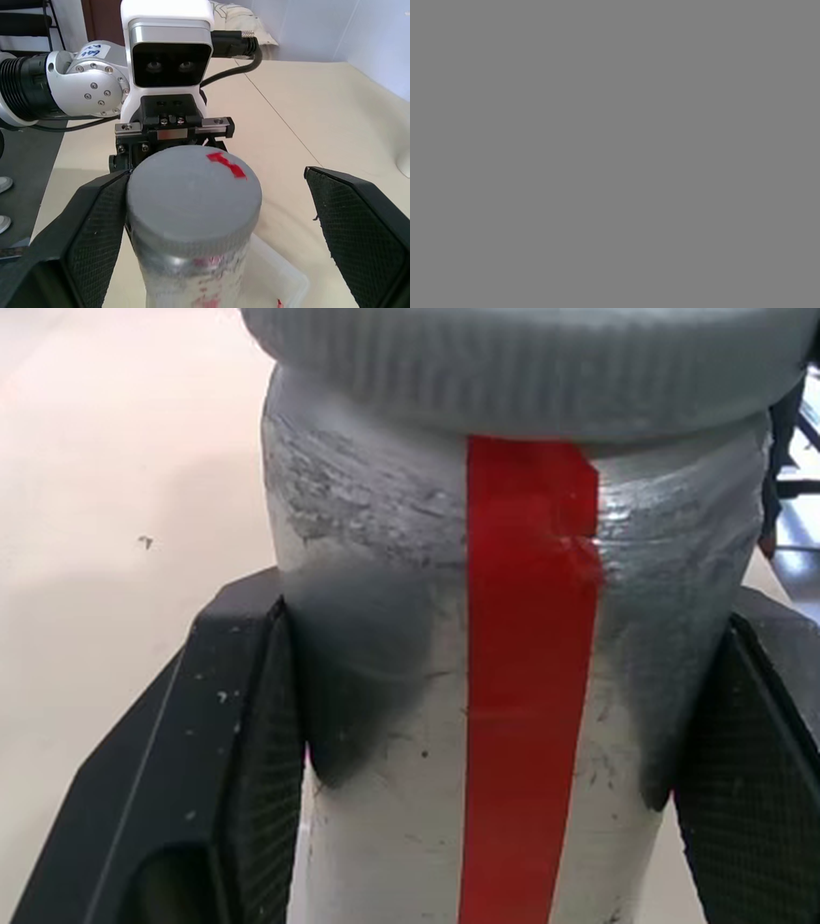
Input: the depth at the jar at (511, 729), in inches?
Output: Roughly 2.8 inches.
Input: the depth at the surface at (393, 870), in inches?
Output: Roughly 3.4 inches.
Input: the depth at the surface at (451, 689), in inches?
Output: Roughly 2.7 inches.
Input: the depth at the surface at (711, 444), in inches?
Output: Roughly 2.4 inches.
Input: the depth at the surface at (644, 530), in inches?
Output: Roughly 2.4 inches.
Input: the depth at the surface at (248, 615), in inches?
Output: Roughly 3.1 inches.
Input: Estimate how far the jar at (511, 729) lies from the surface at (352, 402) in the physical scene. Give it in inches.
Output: Roughly 1.2 inches.
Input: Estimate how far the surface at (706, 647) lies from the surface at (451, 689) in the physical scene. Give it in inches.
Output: Roughly 0.9 inches.
